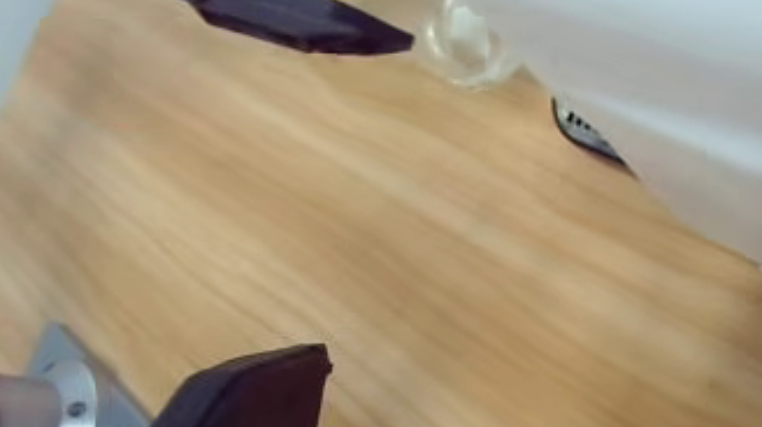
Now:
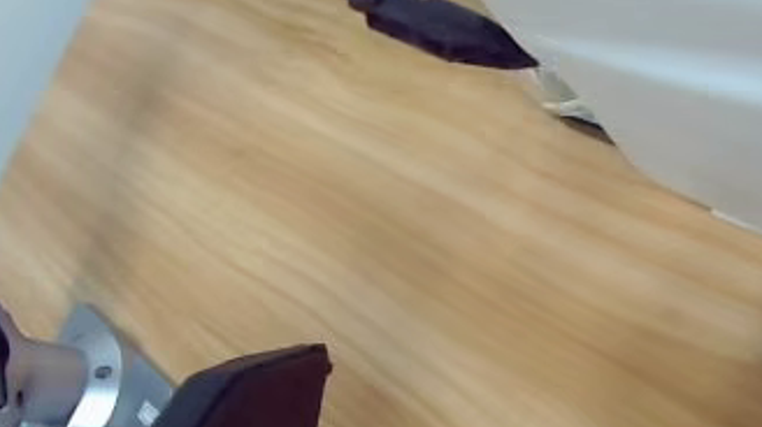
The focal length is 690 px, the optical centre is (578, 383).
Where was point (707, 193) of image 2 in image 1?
[753, 249]
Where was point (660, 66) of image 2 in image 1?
[723, 141]
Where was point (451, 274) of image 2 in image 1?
[455, 317]
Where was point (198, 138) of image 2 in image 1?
[174, 144]
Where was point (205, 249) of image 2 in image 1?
[184, 271]
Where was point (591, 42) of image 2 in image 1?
[633, 104]
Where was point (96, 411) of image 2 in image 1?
out of view
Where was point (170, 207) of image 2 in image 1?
[146, 221]
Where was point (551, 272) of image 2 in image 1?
[568, 322]
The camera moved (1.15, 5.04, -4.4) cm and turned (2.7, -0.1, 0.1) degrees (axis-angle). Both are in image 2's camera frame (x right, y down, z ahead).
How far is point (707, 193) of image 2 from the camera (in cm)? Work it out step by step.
Same point in image 1: (753, 249)
Lens distortion: small
Without the rotation = (753, 249) rotated by (-2.7, 0.1, -0.1) degrees = (753, 282)
Parallax in y = 282 - 193 = 89 px
Pixels from centre = 282 - 383 = -101 px
Depth = (focal length × move down - pixels from centre × move ahead) / parallax = (690 × 5.04 - (-101) × (-4.4)) / 89 = (3477.6 - 444.4) / 89 = 3033.2 / 89 = 34.1 cm
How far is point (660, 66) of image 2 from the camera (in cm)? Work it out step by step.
Same point in image 1: (723, 141)
Lens distortion: small
Without the rotation = (723, 141) rotated by (-2.7, 0.1, -0.1) degrees = (722, 177)
Parallax in y = 177 - 66 = 111 px
Pixels from centre = 177 - 383 = -206 px
Depth = (focal length × move down - pixels from centre × move ahead) / parallax = (690 × 5.04 - (-206) × (-4.4)) / 111 = (3477.6 - 906.4) / 111 = 2571.2 / 111 = 23.2 cm
